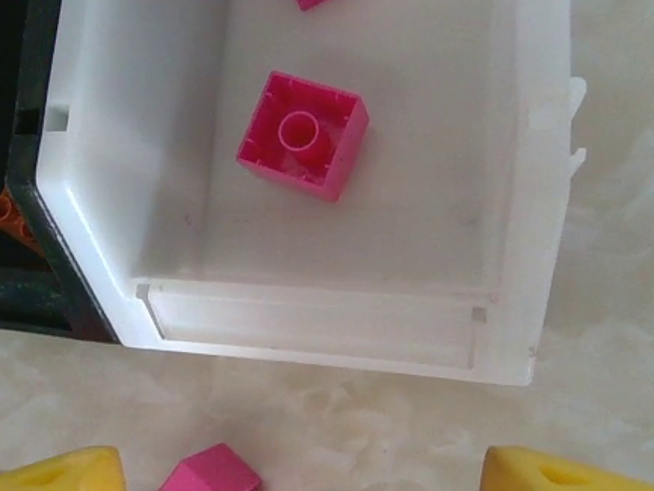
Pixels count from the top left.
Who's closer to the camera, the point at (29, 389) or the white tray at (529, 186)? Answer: white tray at (529, 186)
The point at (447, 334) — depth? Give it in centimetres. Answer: 15.2
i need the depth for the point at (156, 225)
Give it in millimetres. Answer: 180
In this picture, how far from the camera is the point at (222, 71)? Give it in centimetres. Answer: 22.1
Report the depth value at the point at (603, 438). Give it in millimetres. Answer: 177
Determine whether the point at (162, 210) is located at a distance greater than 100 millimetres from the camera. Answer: Yes.
